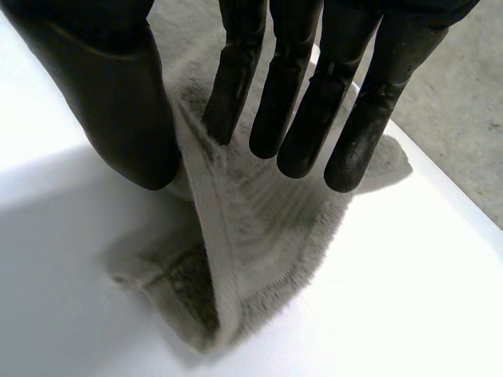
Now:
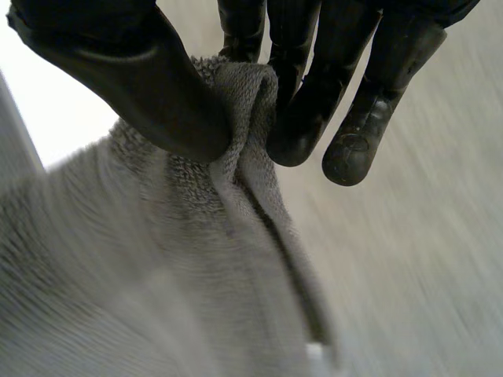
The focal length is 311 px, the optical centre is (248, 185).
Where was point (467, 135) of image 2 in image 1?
out of view
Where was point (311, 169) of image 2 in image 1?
[490, 91]
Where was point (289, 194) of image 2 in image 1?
[465, 127]
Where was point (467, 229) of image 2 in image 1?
out of view
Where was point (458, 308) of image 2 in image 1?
out of view
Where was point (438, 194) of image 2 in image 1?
out of view
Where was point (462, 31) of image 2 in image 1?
out of view
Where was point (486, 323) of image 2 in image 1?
out of view
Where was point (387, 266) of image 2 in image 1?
out of view
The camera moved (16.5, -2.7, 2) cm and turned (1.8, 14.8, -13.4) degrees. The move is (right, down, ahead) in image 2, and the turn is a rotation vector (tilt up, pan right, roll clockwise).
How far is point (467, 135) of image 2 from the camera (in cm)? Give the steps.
Match in image 1: out of view, so can't triangulate
Depth ≈ 49.6 cm
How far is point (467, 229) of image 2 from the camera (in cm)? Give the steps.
Match in image 1: out of view, so can't triangulate
Depth ≈ 51.5 cm
